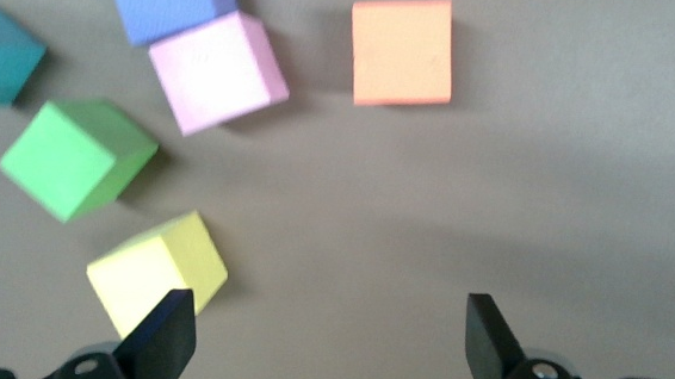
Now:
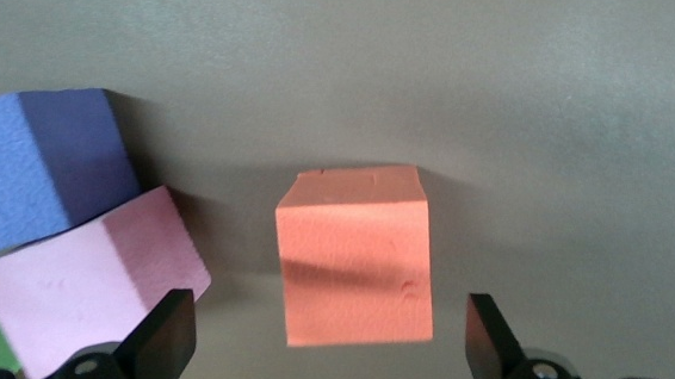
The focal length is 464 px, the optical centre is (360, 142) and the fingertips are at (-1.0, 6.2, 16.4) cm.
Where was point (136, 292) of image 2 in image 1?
[257, 64]
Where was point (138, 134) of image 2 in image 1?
out of view
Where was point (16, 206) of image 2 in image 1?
[182, 2]
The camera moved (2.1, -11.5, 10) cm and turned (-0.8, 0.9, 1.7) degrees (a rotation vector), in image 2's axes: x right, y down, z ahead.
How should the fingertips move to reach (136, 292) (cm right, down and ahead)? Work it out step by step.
Match in image 1: (257, 64)
Lens distortion: small
Corrected for the turn = (257, 64) rotated by (0.8, -0.9, -1.7) degrees = (247, 60)
Parallax in y = 60 - 292 = -232 px
Pixels from centre = 60 - 142 = -82 px
Depth = (focal length * move down - pixels from centre * move ahead) / parallax = (464 * (-11.5) - (-82) * 10) / (-232) = (-5336 - (-820)) / (-232) = -4516 / (-232) = 19.5 cm
Right of the camera = (x - centre x) * depth / focal length = (136 - 360) * 19.5 / 464 = -9.4 cm
Down from the camera = (y - centre y) * depth / focal length = (292 - 142) * 19.5 / 464 = 6.3 cm
Offset = (right, down, depth) - fingertips = (-9.4, 6.3, 19.5) - (-1.0, 6.2, 16.4) = (-8.4, 0.1, 3.1) cm
Would the fingertips close on that exact spot? no
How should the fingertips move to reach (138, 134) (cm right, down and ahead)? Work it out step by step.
Match in image 1: out of view, so can't triangulate
Depth ≈ 24.0 cm
Right of the camera = (x - centre x) * depth / focal length = (138 - 360) * 24.0 / 464 = -11.5 cm
Down from the camera = (y - centre y) * depth / focal length = (134 - 142) * 24.0 / 464 = -0.4 cm
Offset = (right, down, depth) - fingertips = (-11.5, -0.4, 24.0) - (-1.0, 6.2, 16.4) = (-10.5, -6.6, 7.6) cm
Would the fingertips close on that exact spot? no
